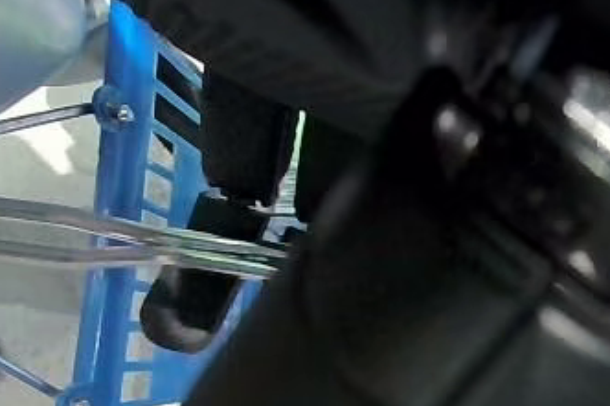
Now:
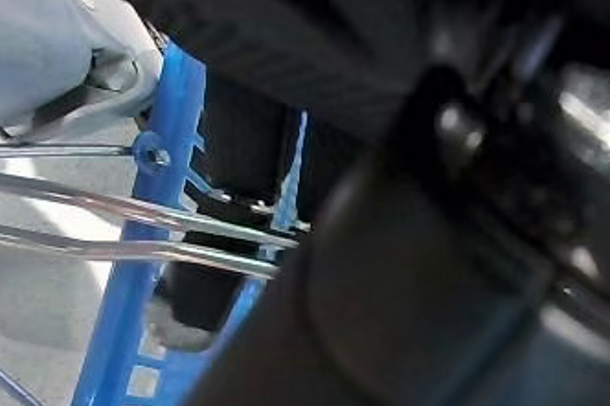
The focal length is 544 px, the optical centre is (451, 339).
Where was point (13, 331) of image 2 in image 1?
[31, 303]
